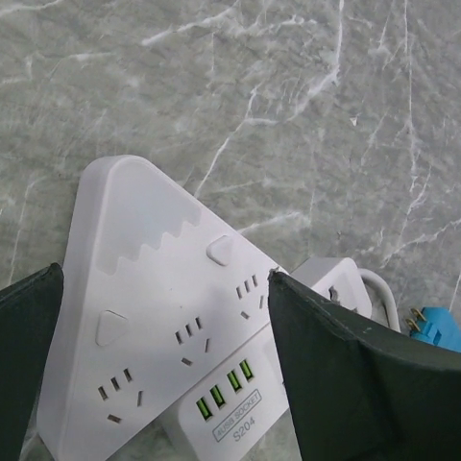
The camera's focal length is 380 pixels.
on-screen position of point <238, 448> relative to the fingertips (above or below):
below
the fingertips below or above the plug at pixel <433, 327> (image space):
above
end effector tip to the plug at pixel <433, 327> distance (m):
0.29
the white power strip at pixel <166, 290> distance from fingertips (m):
0.02
